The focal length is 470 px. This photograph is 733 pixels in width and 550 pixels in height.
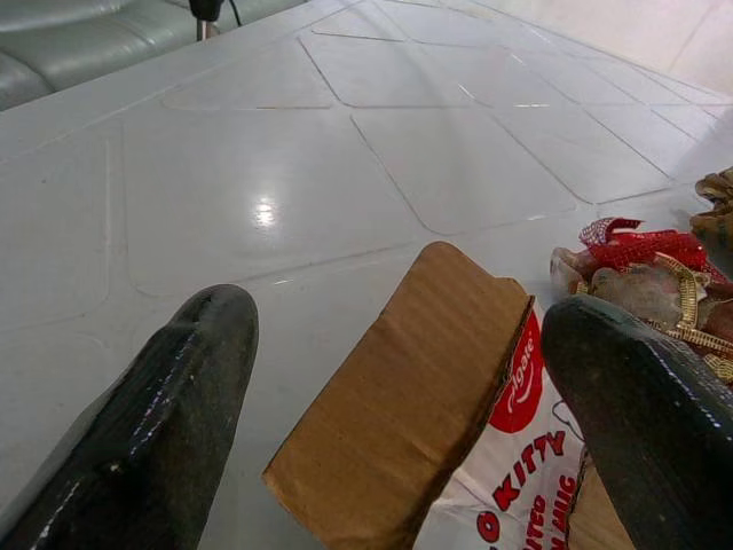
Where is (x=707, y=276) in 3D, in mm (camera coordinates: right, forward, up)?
(117, 158, -1)

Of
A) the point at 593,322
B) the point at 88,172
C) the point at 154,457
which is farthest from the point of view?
the point at 88,172

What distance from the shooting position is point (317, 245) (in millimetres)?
169

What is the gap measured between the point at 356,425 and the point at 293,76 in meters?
0.229

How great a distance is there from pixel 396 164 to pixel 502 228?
0.060 metres

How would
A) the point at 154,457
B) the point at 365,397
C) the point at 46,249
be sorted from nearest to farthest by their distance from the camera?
the point at 154,457, the point at 365,397, the point at 46,249

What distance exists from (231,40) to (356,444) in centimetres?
27.1

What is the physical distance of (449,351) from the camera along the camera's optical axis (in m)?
0.117

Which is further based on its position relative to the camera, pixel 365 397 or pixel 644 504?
pixel 365 397

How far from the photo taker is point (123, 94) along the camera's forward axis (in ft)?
0.687

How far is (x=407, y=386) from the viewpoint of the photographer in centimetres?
11.0

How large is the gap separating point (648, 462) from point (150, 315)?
0.121 meters

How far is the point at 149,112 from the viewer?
204 mm

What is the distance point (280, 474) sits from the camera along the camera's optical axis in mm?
92

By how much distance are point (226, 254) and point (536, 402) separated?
106mm

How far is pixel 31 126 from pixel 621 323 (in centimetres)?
20.8

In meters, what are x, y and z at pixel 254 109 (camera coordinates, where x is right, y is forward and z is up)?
(-0.056, 0.230, 0.082)

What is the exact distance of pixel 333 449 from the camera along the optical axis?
0.323 ft

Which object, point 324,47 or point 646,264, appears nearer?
point 646,264

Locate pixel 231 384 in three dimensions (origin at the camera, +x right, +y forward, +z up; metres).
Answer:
(-0.024, 0.084, -0.020)

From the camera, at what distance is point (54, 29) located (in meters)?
0.884

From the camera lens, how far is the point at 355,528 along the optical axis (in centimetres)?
9.2

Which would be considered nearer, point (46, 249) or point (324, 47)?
point (46, 249)
